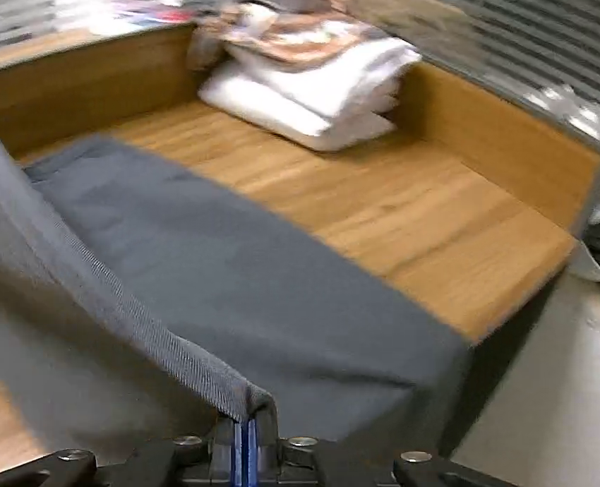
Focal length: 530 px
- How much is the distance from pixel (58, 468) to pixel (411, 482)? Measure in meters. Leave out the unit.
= 0.060
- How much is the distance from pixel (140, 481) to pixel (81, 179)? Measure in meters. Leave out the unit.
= 0.623
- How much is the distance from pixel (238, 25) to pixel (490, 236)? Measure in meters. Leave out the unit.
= 0.484
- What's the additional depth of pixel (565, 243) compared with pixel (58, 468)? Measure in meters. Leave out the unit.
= 0.551
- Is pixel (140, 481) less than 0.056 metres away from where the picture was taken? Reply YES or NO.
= NO
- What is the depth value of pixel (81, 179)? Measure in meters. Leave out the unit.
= 0.631
